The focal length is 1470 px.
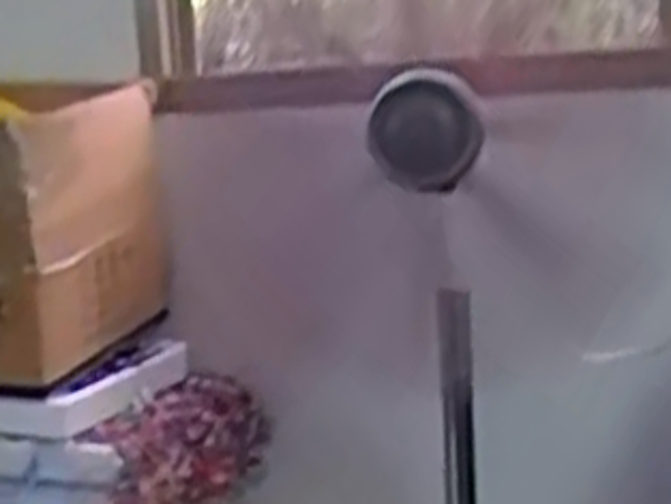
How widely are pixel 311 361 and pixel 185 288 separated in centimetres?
18.8

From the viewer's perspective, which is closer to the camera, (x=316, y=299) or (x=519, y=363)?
(x=519, y=363)

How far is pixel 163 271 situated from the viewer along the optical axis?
5.111ft

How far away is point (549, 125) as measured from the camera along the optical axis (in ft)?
3.695

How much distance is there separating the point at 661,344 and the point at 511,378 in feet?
0.531

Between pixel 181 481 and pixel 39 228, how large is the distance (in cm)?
27.5

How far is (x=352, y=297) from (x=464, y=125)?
0.245 metres

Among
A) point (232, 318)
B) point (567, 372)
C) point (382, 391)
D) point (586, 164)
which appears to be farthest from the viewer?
point (232, 318)

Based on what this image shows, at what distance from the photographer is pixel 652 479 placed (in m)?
1.213

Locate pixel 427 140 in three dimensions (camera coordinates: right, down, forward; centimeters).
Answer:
(7.5, -9.0, 119.0)

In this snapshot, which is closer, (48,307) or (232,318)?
(48,307)

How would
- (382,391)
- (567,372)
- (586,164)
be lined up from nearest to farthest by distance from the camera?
(586,164) → (567,372) → (382,391)

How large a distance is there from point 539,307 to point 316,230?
24.9 cm

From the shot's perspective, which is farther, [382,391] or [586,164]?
[382,391]

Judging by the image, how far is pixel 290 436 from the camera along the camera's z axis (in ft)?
5.025

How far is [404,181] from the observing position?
122.6 centimetres

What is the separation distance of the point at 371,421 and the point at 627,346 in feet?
1.070

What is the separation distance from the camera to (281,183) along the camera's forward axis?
4.445 ft

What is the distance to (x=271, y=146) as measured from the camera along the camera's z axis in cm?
134.4

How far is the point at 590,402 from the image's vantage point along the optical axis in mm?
1213

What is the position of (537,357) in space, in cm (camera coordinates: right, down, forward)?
(16.8, 8.7, 121.9)

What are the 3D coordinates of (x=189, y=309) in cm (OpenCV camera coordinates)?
(-15.6, 6.2, 156.3)

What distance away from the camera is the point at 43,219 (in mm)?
1363
